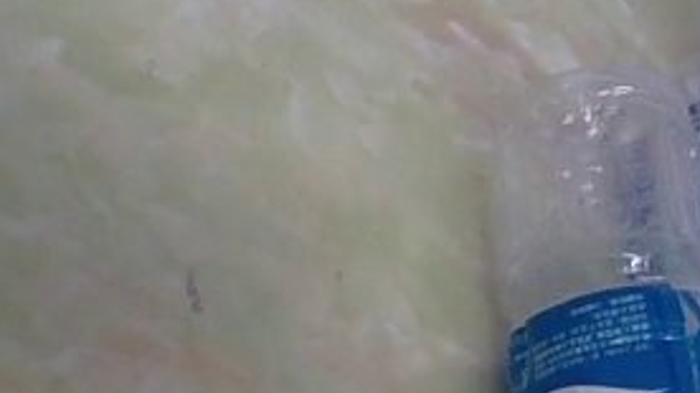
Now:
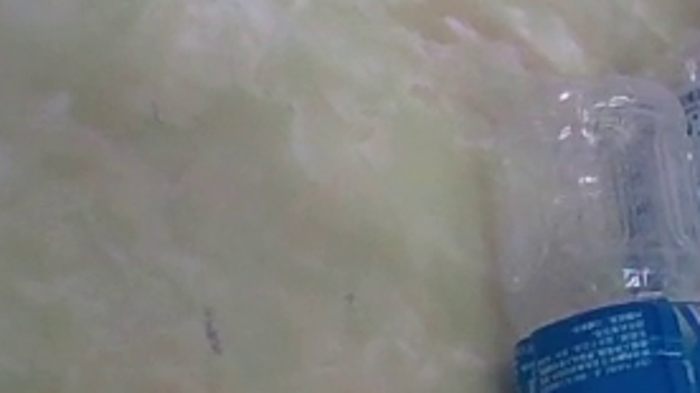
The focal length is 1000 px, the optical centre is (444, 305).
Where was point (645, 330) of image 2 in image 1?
[646, 313]
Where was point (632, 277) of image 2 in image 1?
[633, 262]
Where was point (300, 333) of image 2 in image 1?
[285, 303]
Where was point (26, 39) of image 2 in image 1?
out of view
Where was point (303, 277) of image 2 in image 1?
[291, 248]
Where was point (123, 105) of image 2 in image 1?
[116, 57]
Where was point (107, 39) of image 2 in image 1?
out of view
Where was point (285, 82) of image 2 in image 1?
[284, 58]
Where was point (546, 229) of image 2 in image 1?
[545, 215]
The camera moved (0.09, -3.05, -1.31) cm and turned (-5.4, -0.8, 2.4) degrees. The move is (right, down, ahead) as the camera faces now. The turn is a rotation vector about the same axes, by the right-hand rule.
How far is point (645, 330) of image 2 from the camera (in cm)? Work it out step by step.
In image 1: (646, 313)
Lens distortion: small
Without the rotation = (646, 313) rotated by (5.4, 0.8, -2.4) degrees = (660, 210)
Parallax in y = 210 - 330 = -120 px
Pixels from centre = 210 - 305 = -95 px
Depth = (focal length * move down - pixels from centre * move ahead) / parallax = (1000 * (-3.05) - (-95) * (-1.31)) / (-120) = (-3050 - 124.45) / (-120) = -3174.45 / (-120) = 26.5 cm
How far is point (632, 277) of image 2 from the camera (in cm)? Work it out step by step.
In image 1: (633, 262)
Lens distortion: small
Without the rotation = (633, 262) rotated by (5.4, 0.8, -2.4) degrees = (645, 158)
Parallax in y = 158 - 277 = -119 px
Pixels from centre = 158 - 305 = -147 px
Depth = (focal length * move down - pixels from centre * move ahead) / parallax = (1000 * (-3.05) - (-147) * (-1.31)) / (-119) = (-3050 - 192.57) / (-119) = -3242.57 / (-119) = 27.2 cm
